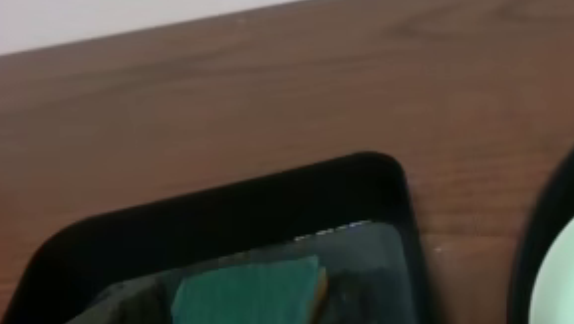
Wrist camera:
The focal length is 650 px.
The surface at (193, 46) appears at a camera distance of 24 in.
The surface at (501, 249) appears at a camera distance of 12 in.
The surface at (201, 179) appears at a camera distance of 17 in.
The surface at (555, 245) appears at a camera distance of 11 in.
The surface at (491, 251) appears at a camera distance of 12 in.
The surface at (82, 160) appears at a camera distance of 20 in.
